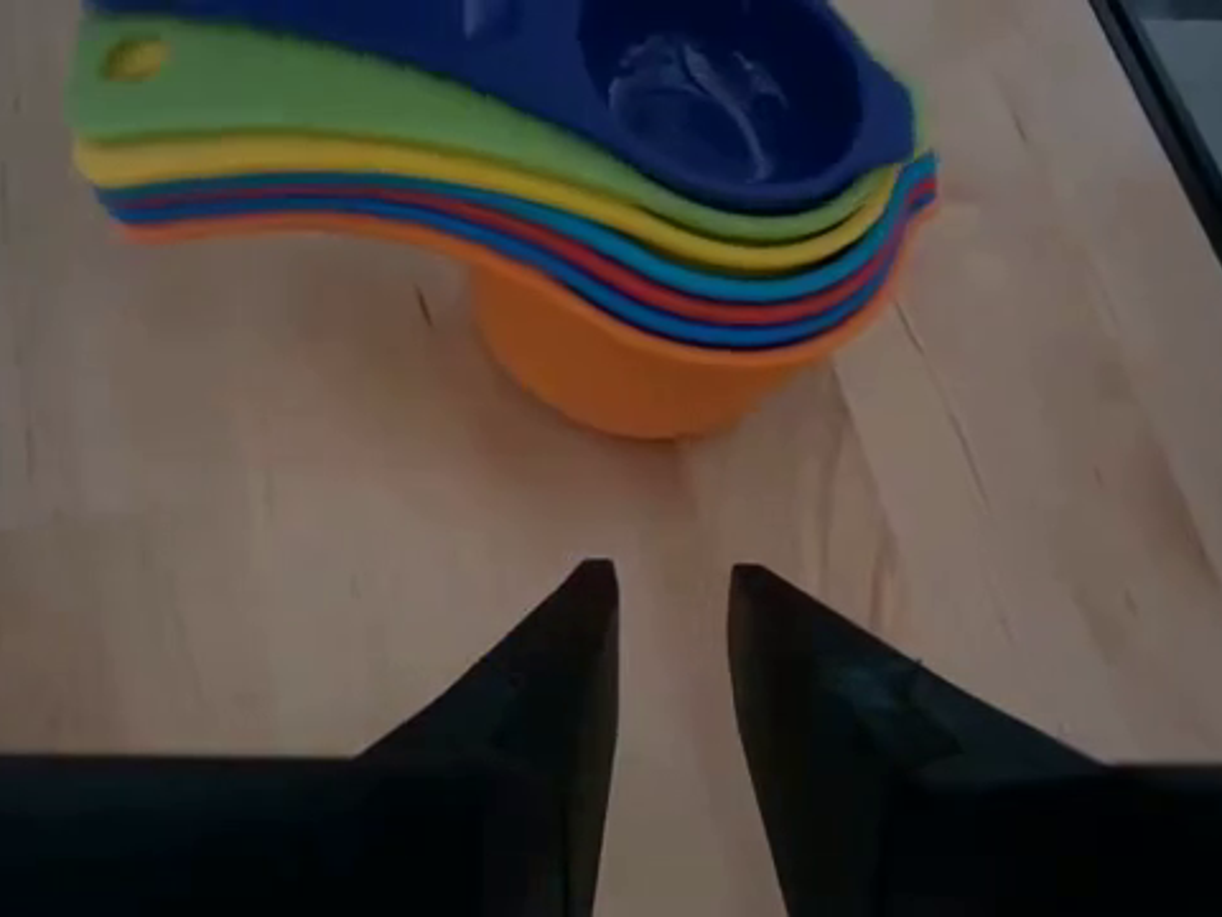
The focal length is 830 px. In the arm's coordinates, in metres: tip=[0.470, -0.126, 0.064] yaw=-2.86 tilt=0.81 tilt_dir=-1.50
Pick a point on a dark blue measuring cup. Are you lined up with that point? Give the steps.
Dark blue measuring cup: pixel (729, 90)
Spot straight below the gripper: (597, 692)
Error right in the image ≈ 0.009 m
Error up in the image ≈ 0.092 m
Image right, in the arm's axes = (cos(yaw), sin(yaw)) = (cos(-2.86), sin(-2.86)) = (-0.961, -0.278)
Image up, in the arm's axes = (-sin(yaw), cos(yaw)) = (0.278, -0.961)
Move = error right × image right + error up × image up = 0.009 × (-0.961, -0.278) + 0.092 × (0.278, -0.961) = (0.017, -0.091) m
Goal = tip + move = (0.470, -0.126) + (0.017, -0.091) = (0.487, -0.217) m
Distance to move = √(0.017² + (-0.091)²) = 0.093 m
Lined up (within 0.02 m)? 0.093 ≥ 0.02, so no
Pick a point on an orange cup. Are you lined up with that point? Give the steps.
Orange cup: pixel (640, 385)
Spot straight below the gripper: (597, 692)
Error right in the image ≈ 0.000 m
Error up in the image ≈ 0.050 m
Image right, in the arm's axes = (cos(yaw), sin(yaw)) = (cos(-2.86), sin(-2.86)) = (-0.961, -0.278)
Image up, in the arm's axes = (-sin(yaw), cos(yaw)) = (0.278, -0.961)
Move = error right × image right + error up × image up = 0.000 × (-0.961, -0.278) + 0.050 × (0.278, -0.961) = (0.014, -0.048) m
Goal = tip + move = (0.470, -0.126) + (0.014, -0.048) = (0.484, -0.174) m
Distance to move = √(0.014² + (-0.048)²) = 0.050 m
Lined up (within 0.02 m)? 0.050 ≥ 0.02, so no
